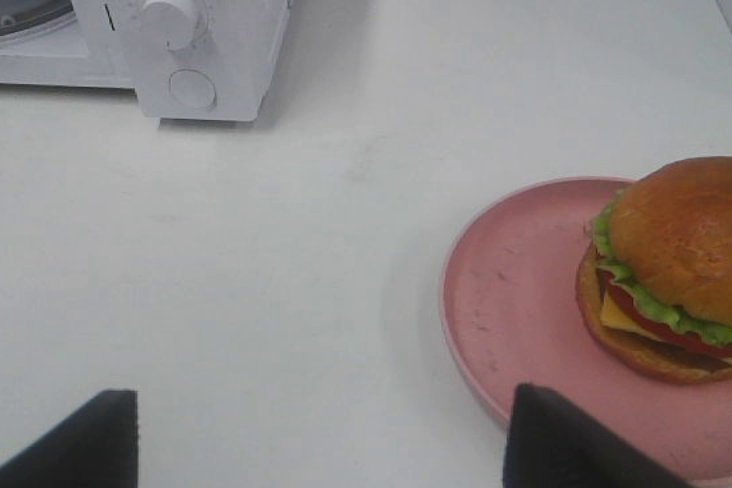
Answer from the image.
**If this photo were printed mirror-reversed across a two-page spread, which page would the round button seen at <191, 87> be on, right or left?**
right

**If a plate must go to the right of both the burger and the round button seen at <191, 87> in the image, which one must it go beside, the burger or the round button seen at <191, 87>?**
the burger

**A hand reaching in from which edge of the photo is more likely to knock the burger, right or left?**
right

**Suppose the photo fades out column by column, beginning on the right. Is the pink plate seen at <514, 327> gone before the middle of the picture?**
yes

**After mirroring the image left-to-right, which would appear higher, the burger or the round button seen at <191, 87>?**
the round button

